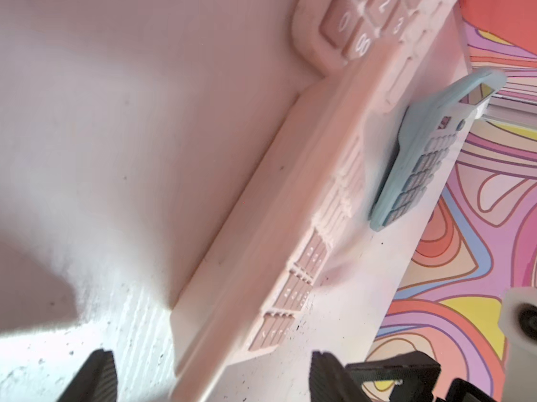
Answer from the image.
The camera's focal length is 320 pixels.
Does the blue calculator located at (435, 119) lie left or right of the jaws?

right

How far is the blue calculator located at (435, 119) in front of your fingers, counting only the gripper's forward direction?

6.6 in

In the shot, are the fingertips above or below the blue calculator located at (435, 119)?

below

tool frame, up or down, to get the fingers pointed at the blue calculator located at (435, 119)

up

